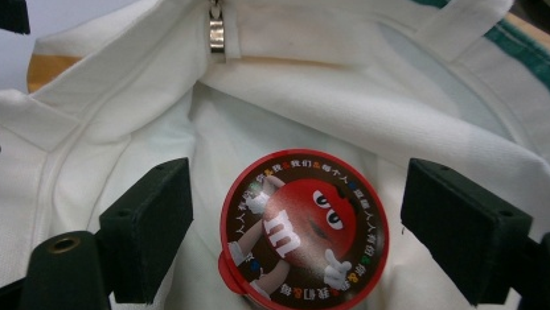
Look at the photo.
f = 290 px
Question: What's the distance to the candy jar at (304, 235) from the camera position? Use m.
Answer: 0.102 metres or so.

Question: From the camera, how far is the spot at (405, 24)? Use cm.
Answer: It's about 14.6 centimetres away.

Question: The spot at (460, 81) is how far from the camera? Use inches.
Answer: Close to 5.9 inches.

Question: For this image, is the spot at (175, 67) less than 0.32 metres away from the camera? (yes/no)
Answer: Yes.

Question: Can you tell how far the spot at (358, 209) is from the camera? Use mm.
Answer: The depth is 110 millimetres.

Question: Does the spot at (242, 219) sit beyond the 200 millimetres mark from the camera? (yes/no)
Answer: No.

